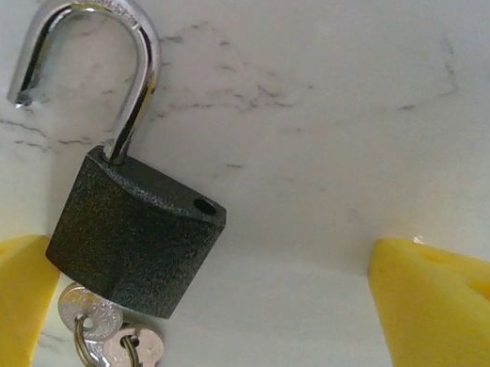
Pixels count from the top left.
With a dark bar growing down from the image's top, would the key @ (x=148, y=342) stay uncovered longer than the dark padlock? Answer in JSON.
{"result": "yes"}

Which way should the key @ (x=148, y=342) be pushed to move it toward the middle of the photo, right or left? Answer in JSON.
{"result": "right"}

If y grows downward from the top of the photo, does the key @ (x=148, y=342) have a smaller y than the dark padlock? Answer in JSON.
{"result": "no"}

In a left-to-right mirrored copy of this picture, which half holds the dark padlock: left or right? Answer in JSON.
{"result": "right"}

